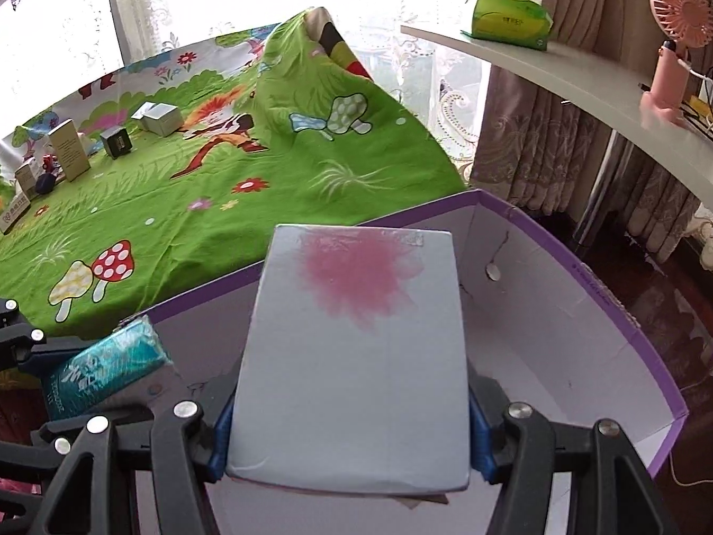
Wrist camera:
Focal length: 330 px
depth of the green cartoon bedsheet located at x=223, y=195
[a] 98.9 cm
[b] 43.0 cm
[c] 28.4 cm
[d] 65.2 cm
c

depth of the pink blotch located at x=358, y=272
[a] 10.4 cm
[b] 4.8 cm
a

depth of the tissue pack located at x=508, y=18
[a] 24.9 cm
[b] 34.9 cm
b

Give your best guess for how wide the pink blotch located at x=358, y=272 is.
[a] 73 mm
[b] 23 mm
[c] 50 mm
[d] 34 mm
d

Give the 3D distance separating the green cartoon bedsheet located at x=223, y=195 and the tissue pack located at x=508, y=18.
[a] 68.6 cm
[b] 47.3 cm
b

